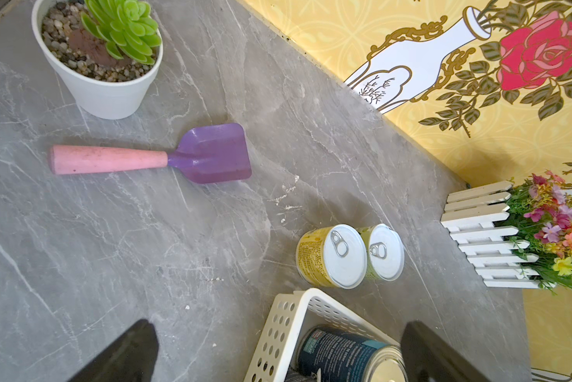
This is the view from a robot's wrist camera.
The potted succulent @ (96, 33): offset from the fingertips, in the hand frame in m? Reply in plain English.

It's 0.137 m left, 0.098 m up and 0.165 m forward.

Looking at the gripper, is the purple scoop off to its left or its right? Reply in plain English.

Left, judging by the image.

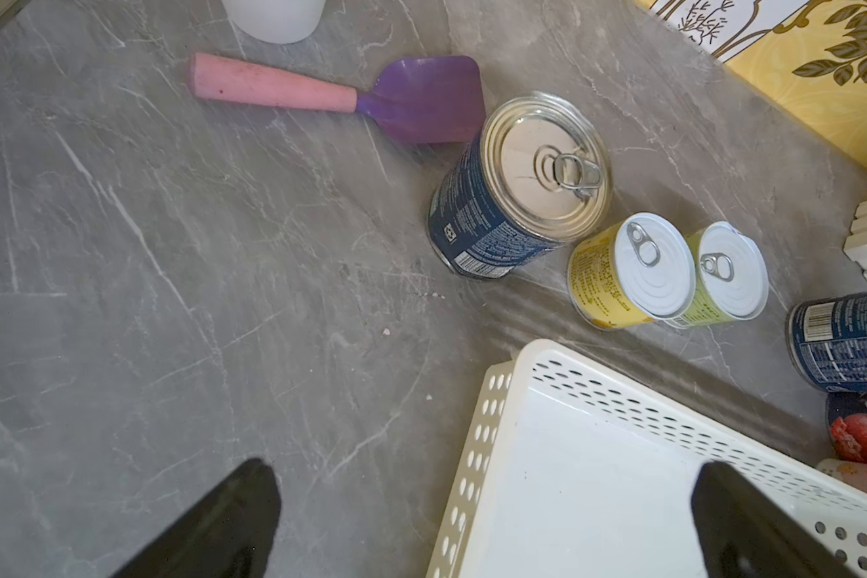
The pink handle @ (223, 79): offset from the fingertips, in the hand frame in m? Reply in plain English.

It's 0.156 m left, 0.047 m up and 0.219 m forward.

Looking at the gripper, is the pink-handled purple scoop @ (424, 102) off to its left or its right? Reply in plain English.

Left, judging by the image.

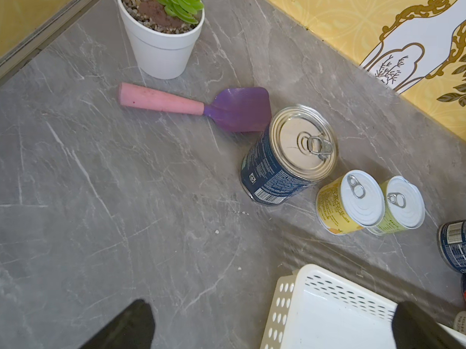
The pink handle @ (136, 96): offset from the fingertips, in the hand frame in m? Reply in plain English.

It's 0.156 m left, 0.026 m up and 0.242 m forward.

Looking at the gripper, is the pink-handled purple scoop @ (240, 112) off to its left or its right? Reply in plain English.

Left, judging by the image.

